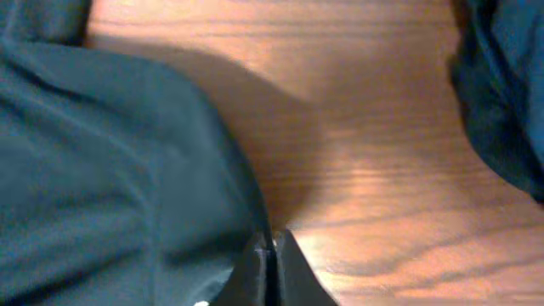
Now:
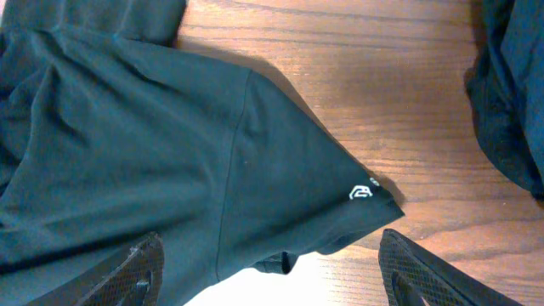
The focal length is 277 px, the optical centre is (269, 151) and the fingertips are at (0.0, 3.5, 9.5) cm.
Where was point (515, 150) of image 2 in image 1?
[510, 145]
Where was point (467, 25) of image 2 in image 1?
[445, 3]
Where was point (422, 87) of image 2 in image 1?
[401, 79]
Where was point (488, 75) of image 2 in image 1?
[477, 62]
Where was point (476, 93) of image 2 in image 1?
[463, 83]
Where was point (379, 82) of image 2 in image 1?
[351, 77]
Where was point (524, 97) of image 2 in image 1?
[525, 87]
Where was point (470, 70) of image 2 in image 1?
[453, 56]
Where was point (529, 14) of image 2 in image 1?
out of view
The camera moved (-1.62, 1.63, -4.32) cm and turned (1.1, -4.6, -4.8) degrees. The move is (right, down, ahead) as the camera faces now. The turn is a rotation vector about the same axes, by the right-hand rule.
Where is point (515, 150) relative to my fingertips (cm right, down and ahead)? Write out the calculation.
In image 1: (510, 145)
Lens distortion: small
With the camera's turn undone = (510, 145) rotated by (-1.1, 4.6, 4.8) degrees = (552, 173)
Disparity in x = 552 − 515 = 37 px
Pixels from centre = 552 − 269 = 283 px
Depth = (focal length × move right − pixels from centre × move ahead) ÷ disparity = (277 × (-1.62) − 283 × (-4.32)) ÷ 37 = (-448.74 − (-1222.56)) ÷ 37 = 773.82 ÷ 37 = 20.9 cm
Right of the camera ≈ 18.9 cm
Down from the camera ≈ -0.1 cm
Offset = (right, down, depth) − fingertips = (18.9, -0.1, 20.9) − (0.0, 3.5, 9.5) = (18.9, -3.6, 11.4) cm
Would closing now pinch that exact spot? no
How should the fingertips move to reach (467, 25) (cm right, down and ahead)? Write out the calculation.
In image 1: (445, 3)
Lens distortion: small
With the camera's turn undone = (445, 3) rotated by (-1.1, 4.6, 4.8) degrees = (488, 18)
Disparity in x = 488 − 467 = 21 px
Pixels from centre = 488 − 269 = 219 px
Depth = (focal length × move right − pixels from centre × move ahead) ÷ disparity = (277 × (-1.62) − 219 × (-4.32)) ÷ 21 = (-448.74 − (-946.08)) ÷ 21 = 497.34 ÷ 21 = 23.7 cm
Right of the camera ≈ 17.2 cm
Down from the camera ≈ -11.0 cm
Offset = (right, down, depth) − fingertips = (17.2, -11.0, 23.7) − (0.0, 3.5, 9.5) = (17.2, -14.5, 14.2) cm
Would closing now pinch that exact spot? no
